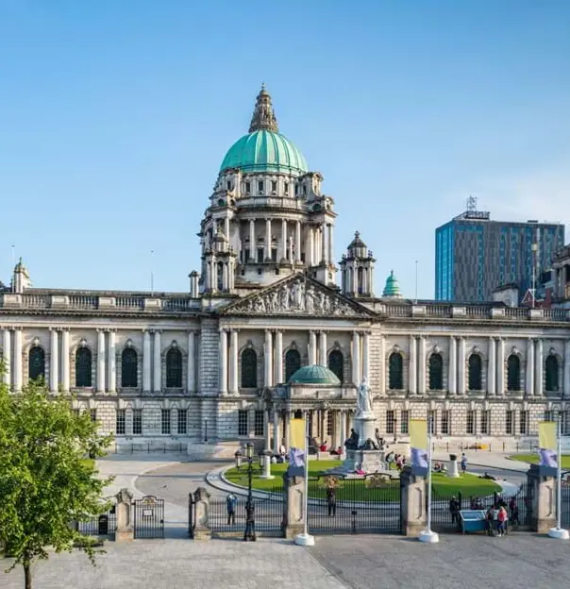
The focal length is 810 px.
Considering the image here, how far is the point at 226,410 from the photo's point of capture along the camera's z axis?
74.5 meters

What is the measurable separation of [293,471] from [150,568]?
29.2 ft

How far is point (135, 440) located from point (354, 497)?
116ft

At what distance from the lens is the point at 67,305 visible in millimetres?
74875

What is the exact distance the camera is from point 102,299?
75.5 metres

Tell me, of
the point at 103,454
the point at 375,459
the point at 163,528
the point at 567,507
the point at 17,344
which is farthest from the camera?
the point at 17,344

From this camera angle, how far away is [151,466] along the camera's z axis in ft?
210

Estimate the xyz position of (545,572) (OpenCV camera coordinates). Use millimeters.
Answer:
(10226, 10891, 31609)

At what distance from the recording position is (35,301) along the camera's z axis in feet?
245

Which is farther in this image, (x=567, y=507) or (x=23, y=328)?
(x=23, y=328)

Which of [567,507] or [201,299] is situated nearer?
[567,507]

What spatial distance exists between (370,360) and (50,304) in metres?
30.6

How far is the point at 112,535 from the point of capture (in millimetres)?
36250

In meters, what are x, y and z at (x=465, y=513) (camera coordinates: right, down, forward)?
(8.67, 10.52, 38.69)

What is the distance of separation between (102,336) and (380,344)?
26705 mm

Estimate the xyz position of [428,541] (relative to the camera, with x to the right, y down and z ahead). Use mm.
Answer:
(6540, 11215, 36656)

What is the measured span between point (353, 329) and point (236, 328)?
11112 millimetres

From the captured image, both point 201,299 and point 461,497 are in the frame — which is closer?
point 461,497

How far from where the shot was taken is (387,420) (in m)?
79.2

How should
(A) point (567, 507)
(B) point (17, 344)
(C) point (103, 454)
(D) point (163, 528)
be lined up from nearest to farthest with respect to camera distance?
1. (C) point (103, 454)
2. (D) point (163, 528)
3. (A) point (567, 507)
4. (B) point (17, 344)

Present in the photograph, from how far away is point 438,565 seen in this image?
32.5 meters

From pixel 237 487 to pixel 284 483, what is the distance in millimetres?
14280

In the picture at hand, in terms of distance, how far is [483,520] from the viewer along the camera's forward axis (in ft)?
127
